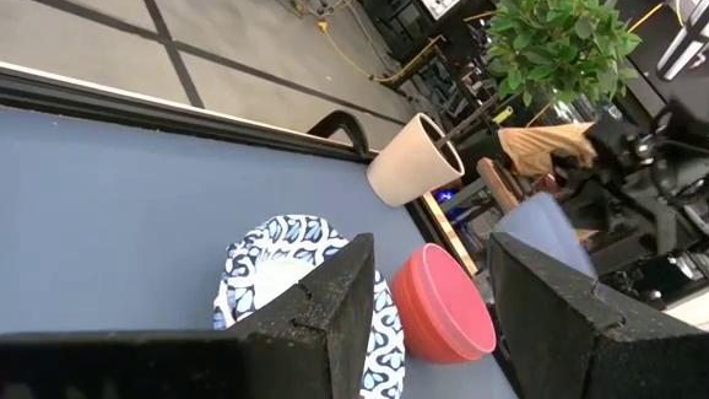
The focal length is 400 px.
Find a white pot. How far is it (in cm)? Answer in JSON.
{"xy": [411, 158], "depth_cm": 66.7}
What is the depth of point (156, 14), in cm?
216.0
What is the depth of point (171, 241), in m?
0.33
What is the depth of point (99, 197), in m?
0.30
